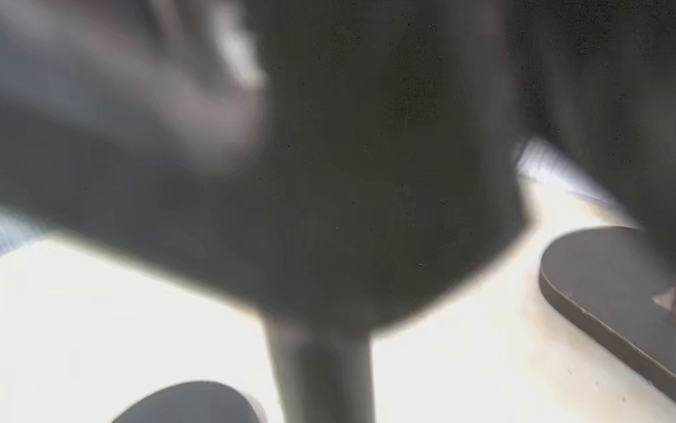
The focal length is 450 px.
The surface at x=1, y=229 or the surface at x=577, y=317, which one's closer? Tell me briefly. -> The surface at x=577, y=317.
What's the z-distance of the surface at x=622, y=398 from the camera, in millimeters? Answer in a sentence. -> I'd estimate 270 millimetres.
Measure the surface at x=1, y=229 to the surface at x=622, y=398, straight line. Answer in millimeters. Answer in a sentence. -> My estimate is 662 millimetres.
How far away from the viewer does the surface at x=180, y=391 sit, in millimeters? Tell me briefly. -> 310 millimetres from the camera.
Could you check if the surface at x=577, y=396 is closer to the camera than 130 millimetres? Reply YES or NO. -> NO
How far from the camera would you say the surface at x=545, y=374 is, in millimeters? Tell me briefly. -> Approximately 295 millimetres.
how far away is the surface at x=631, y=283 from the camera in this shot
Answer in millimeters. Answer in a sentence. -> It's roughly 330 millimetres from the lens.
